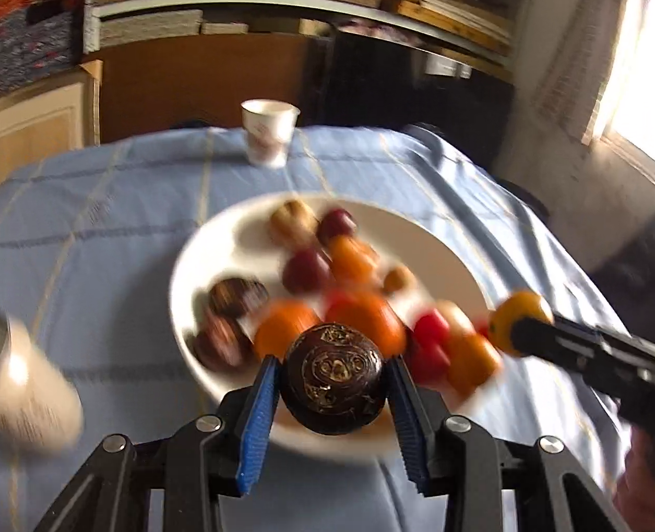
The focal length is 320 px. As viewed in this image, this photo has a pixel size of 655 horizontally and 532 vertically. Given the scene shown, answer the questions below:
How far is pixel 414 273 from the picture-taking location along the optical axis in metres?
0.31

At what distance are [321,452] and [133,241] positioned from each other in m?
0.27

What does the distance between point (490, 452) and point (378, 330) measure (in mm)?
118

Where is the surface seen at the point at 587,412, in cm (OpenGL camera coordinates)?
(25.9, -14.1, -21.5)

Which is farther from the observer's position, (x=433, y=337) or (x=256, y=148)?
(x=256, y=148)

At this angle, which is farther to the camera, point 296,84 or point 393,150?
point 296,84

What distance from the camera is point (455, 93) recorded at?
1.19m

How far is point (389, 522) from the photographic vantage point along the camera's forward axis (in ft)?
0.48

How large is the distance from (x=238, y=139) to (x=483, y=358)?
47.2 centimetres

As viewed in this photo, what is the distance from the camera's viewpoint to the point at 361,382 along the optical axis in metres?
0.11

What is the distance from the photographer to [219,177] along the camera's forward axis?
0.40 metres

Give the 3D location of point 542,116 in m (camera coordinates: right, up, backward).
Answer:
(1.037, 0.750, -1.187)

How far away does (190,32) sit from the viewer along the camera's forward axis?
0.87m

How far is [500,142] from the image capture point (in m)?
1.40

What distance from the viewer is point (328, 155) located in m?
0.49

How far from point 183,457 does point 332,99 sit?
123.7 cm

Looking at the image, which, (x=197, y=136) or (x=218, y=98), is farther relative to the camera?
(x=218, y=98)

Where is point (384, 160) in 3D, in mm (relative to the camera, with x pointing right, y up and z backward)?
(97, 182, -524)

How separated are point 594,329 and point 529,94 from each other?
5.343ft

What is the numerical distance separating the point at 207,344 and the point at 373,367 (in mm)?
106

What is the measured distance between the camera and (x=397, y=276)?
26.8 centimetres

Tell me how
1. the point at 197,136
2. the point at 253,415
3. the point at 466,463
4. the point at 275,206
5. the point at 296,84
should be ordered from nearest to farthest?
the point at 466,463 → the point at 253,415 → the point at 275,206 → the point at 197,136 → the point at 296,84

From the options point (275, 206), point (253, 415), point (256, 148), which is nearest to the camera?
point (253, 415)
